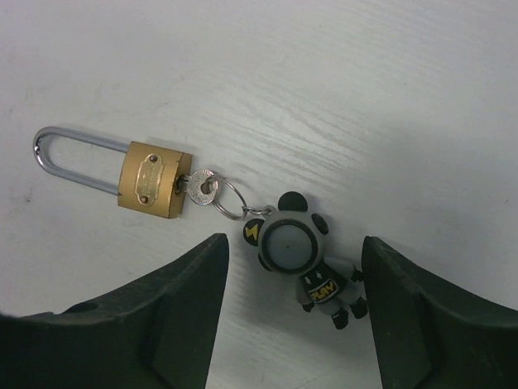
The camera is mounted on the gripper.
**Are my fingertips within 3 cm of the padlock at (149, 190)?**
No

